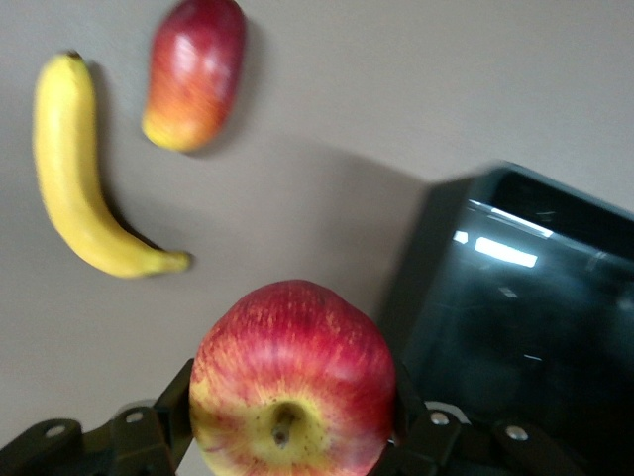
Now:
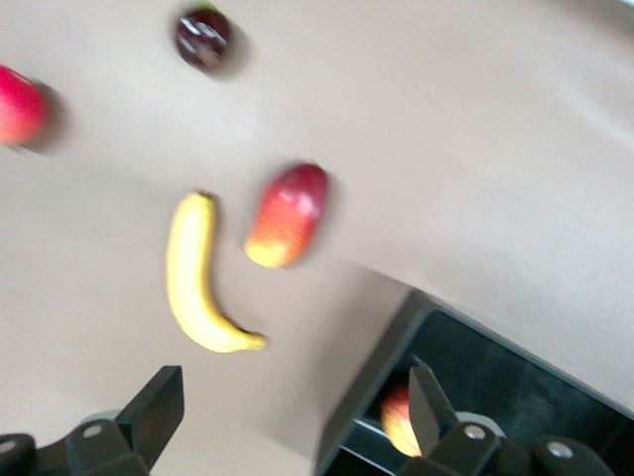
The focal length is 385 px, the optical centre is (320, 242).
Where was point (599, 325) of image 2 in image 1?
[602, 197]
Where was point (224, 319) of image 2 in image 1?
[126, 233]
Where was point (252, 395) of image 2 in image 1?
[181, 333]
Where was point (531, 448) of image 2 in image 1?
on the gripper
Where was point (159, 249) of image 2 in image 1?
[25, 148]
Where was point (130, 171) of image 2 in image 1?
out of view
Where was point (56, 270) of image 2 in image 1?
out of view
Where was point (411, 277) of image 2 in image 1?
[370, 155]
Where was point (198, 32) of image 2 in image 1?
out of view
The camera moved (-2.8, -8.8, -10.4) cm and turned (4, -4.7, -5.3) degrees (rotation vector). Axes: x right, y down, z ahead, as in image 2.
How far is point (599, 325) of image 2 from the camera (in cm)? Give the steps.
Match in image 1: (602, 197)
Lens distortion: small
Without the rotation = (602, 197) rotated by (-4, 4.7, 5.3) degrees = (655, 251)
Shift in y = 251 - 325 = -74 px
Pixels from centre = 251 - 242 = 9 px
Depth = (focal length * move down - pixels from centre * move ahead) / shift = (385 * (-8.8) - 9 * (-10.4)) / (-74) = (-3388 - (-93.6)) / (-74) = -3294.4 / (-74) = 44.5 cm
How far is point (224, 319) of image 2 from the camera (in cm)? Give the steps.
Match in image 1: (126, 233)
Lens distortion: small
Without the rotation = (126, 233) rotated by (-4, 4.7, 5.3) degrees = (165, 244)
Shift in y = 244 - 319 = -75 px
Pixels from centre = 244 - 242 = 2 px
Depth = (focal length * move down - pixels from centre * move ahead) / shift = (385 * (-8.8) - 2 * (-10.4)) / (-75) = (-3388 - (-20.8)) / (-75) = -3367.2 / (-75) = 44.9 cm
